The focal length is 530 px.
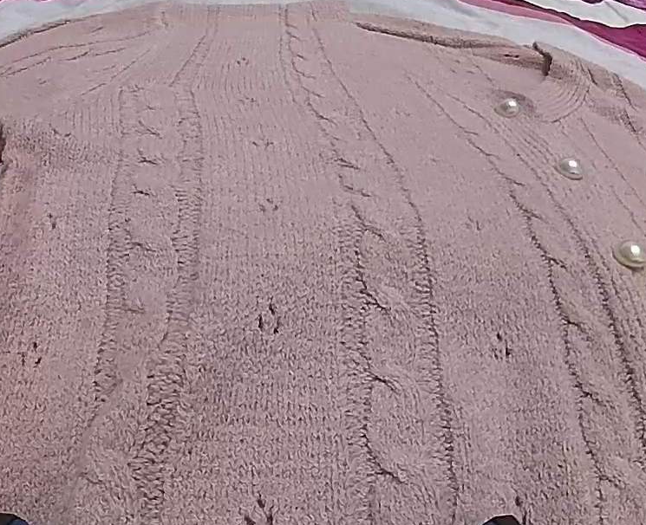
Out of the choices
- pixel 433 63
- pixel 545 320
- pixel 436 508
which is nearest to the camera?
pixel 436 508

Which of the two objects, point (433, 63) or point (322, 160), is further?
point (433, 63)

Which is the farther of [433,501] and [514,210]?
[514,210]

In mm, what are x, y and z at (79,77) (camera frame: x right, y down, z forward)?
(-128, -108, 260)

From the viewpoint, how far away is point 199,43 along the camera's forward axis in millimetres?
310

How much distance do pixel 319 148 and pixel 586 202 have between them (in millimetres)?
127

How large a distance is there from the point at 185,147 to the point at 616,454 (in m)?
0.194

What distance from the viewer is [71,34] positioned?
0.311 m

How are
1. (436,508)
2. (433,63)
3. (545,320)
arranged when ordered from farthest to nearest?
(433,63) → (545,320) → (436,508)

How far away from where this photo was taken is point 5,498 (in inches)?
4.05

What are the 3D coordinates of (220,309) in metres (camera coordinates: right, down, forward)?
(-0.030, 0.013, 0.152)

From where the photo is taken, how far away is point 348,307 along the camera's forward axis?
161mm

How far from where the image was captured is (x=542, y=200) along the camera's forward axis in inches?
8.74

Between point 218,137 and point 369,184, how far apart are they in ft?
0.224

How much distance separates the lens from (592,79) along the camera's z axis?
37.4 cm

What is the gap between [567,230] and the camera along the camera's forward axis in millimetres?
207

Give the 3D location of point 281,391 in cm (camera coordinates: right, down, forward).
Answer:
(-1.1, 3.4, 13.7)

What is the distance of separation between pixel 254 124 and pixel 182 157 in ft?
0.142

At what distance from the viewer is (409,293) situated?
169mm

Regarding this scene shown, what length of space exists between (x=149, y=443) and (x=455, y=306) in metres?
0.102

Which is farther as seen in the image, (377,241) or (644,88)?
(644,88)

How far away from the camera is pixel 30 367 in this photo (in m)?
0.128

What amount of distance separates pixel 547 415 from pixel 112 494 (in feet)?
0.392
